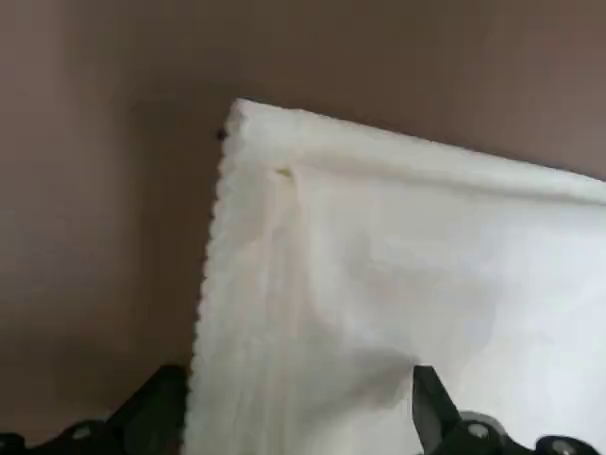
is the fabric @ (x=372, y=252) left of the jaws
No
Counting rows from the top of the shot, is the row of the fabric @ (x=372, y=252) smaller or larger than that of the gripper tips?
Smaller
